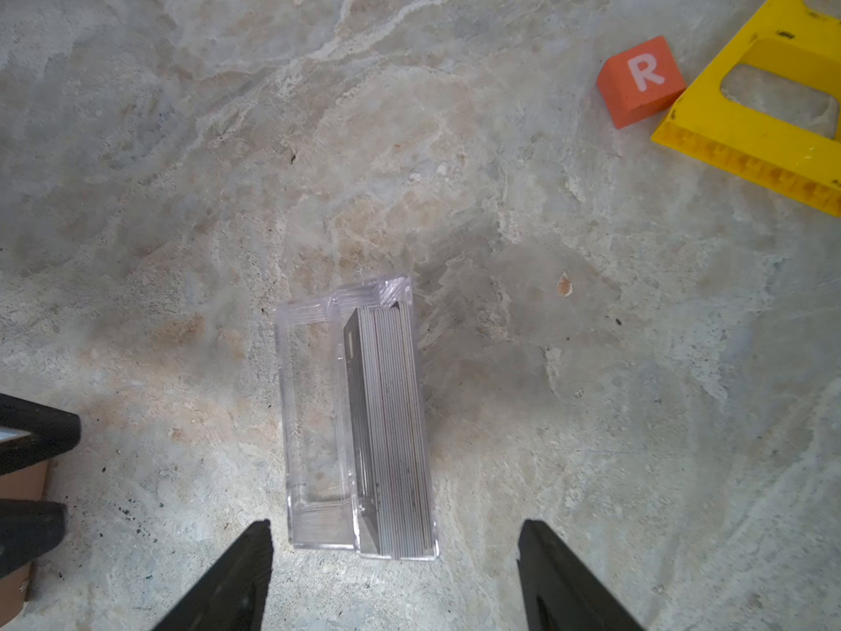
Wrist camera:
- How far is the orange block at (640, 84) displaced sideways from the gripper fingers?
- right: 12.7 centimetres
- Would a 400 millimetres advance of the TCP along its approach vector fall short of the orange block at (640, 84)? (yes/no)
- no
